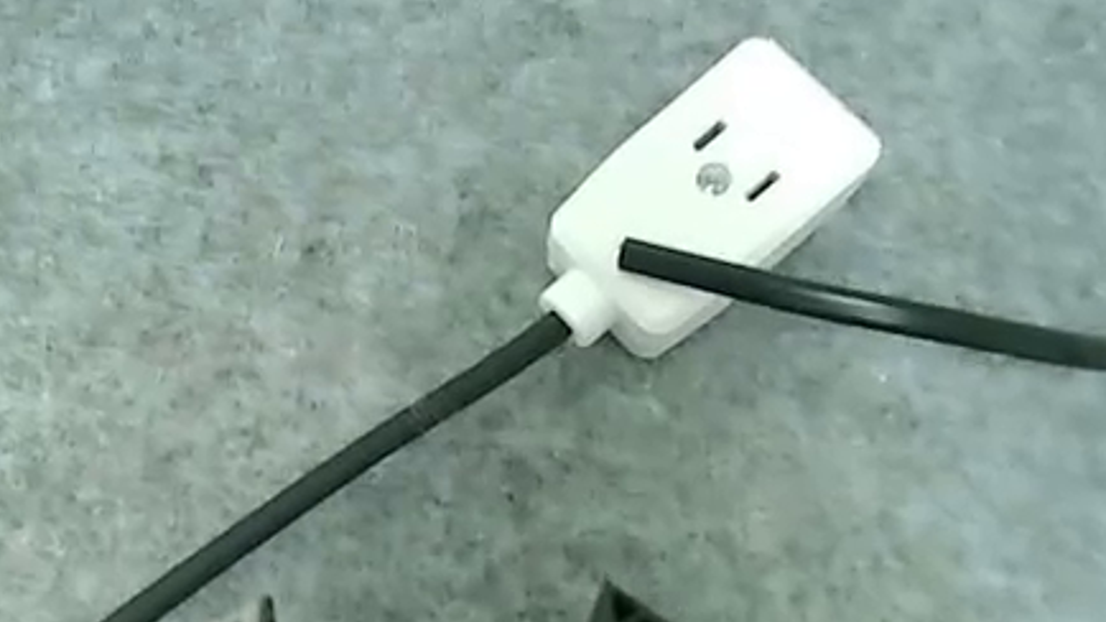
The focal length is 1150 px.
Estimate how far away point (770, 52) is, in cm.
19.0
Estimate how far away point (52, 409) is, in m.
0.187
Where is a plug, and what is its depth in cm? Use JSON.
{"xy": [740, 166], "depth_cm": 18.5}
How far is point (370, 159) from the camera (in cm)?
20.7
